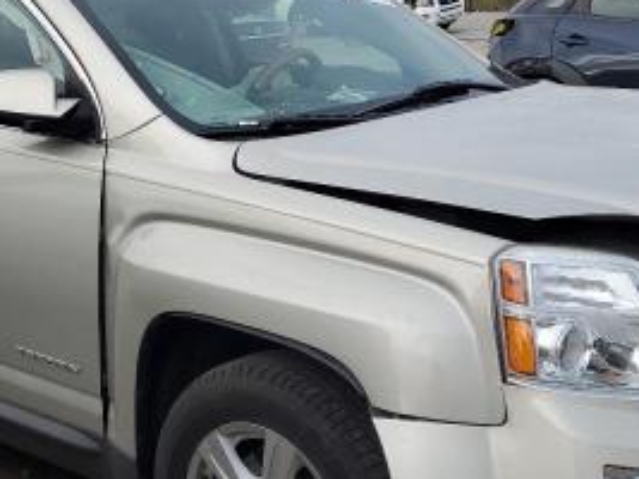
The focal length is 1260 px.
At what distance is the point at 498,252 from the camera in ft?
8.17

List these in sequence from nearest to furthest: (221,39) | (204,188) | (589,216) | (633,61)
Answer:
(589,216) → (204,188) → (221,39) → (633,61)

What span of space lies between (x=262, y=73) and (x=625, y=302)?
1431 mm

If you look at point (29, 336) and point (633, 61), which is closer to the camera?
point (29, 336)

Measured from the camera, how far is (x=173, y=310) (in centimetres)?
296

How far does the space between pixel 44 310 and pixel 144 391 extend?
1.34ft

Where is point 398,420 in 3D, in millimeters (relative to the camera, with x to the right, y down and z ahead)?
(158, 363, 2530)

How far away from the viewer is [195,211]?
2.96 meters

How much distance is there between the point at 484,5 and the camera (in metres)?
43.1

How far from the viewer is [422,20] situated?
14.6ft

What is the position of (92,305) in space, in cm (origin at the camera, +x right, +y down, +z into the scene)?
(-59, 17, 323)

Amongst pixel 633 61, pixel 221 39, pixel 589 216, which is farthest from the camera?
pixel 633 61

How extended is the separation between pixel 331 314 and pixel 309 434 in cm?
28

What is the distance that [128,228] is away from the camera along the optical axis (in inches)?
122

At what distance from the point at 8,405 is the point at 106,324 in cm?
57

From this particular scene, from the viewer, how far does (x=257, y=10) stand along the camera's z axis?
3788 millimetres

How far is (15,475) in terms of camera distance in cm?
424

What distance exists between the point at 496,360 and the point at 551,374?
0.35 ft

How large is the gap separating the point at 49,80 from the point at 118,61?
0.76 ft

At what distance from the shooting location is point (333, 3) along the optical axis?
404 centimetres

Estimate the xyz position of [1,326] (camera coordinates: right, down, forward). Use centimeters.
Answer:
(-90, 25, 350)

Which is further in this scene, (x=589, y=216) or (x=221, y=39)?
(x=221, y=39)
